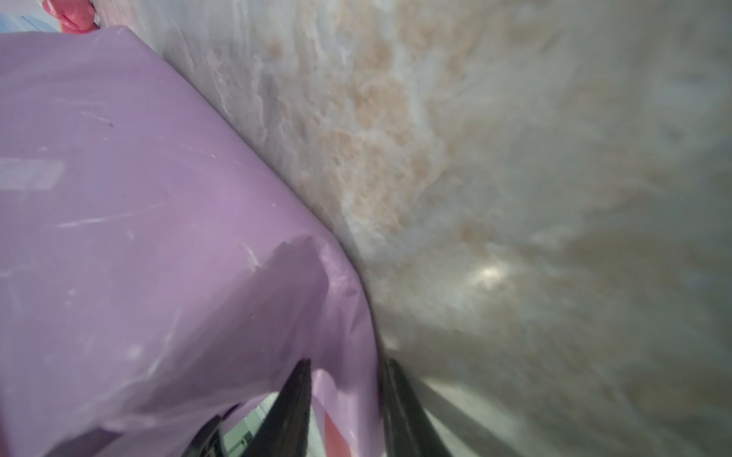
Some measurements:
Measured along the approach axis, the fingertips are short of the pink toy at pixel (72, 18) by 276 millimetres.
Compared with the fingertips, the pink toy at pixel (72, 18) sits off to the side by 285 millimetres to the left.
